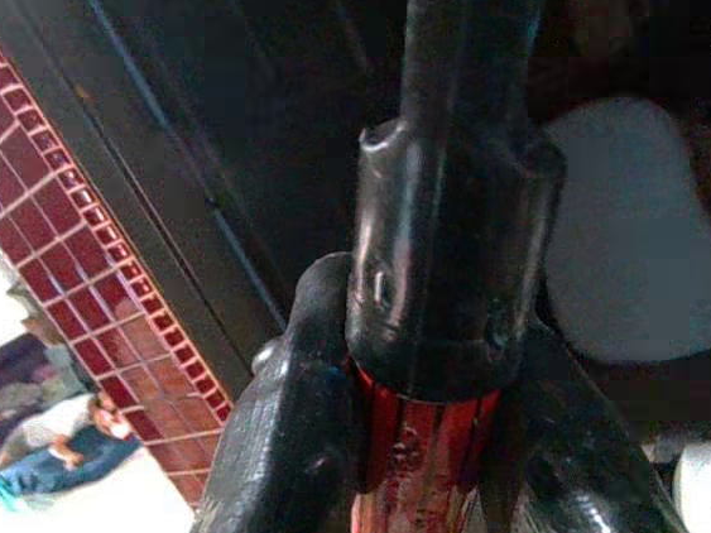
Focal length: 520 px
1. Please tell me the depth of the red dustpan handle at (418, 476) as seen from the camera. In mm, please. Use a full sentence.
From the lens, the red dustpan handle at (418, 476) is about 72 mm away.
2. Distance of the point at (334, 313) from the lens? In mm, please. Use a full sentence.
The point at (334, 313) has a depth from the camera of 72 mm.
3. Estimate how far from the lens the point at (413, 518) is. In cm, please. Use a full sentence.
In camera coordinates, the point at (413, 518) has a depth of 7.9 cm.
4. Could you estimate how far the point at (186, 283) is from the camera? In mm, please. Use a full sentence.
The point at (186, 283) lies at roughly 554 mm from the camera.
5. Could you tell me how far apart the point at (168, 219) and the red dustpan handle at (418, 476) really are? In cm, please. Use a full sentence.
The segment joining the point at (168, 219) and the red dustpan handle at (418, 476) has a length of 54.6 cm.
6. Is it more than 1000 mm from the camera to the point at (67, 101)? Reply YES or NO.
NO
